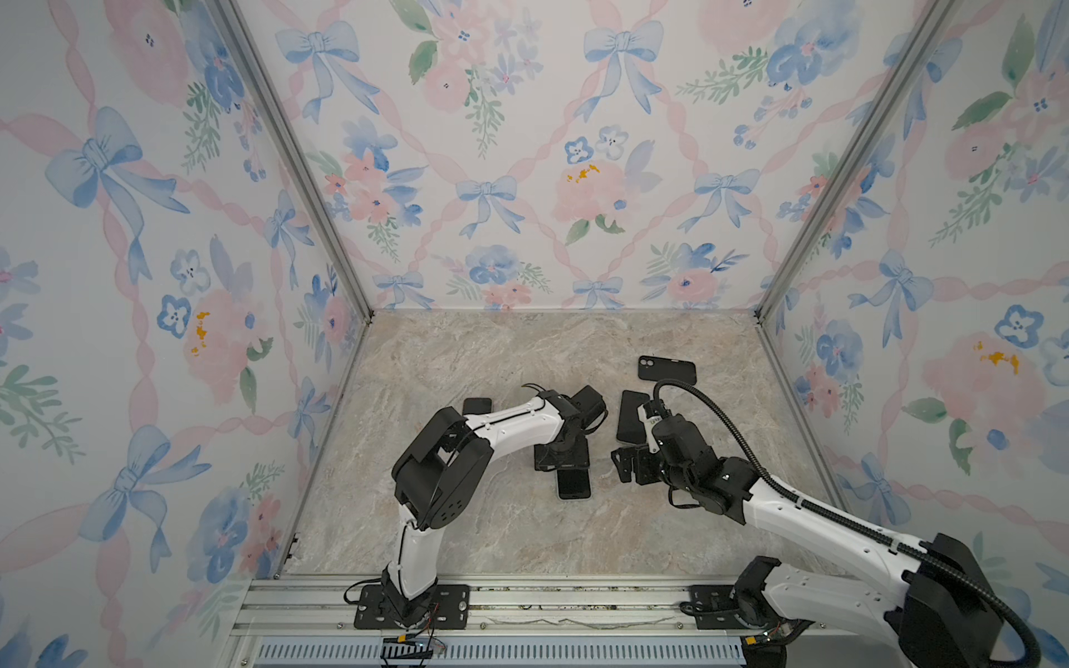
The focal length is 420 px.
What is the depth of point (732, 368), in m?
1.11
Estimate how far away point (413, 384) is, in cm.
107.3
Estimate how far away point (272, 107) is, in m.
0.80
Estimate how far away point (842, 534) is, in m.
0.48
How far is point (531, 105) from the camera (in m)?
0.84
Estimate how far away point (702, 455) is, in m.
0.63
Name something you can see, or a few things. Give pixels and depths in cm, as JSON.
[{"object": "black phone case", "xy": [683, 372], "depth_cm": 110.3}]
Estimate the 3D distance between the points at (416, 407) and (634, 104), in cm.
83.2
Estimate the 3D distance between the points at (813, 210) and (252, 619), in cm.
145.6
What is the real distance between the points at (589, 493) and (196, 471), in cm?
69.4
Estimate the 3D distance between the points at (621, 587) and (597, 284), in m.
0.77
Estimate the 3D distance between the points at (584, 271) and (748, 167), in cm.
45.7
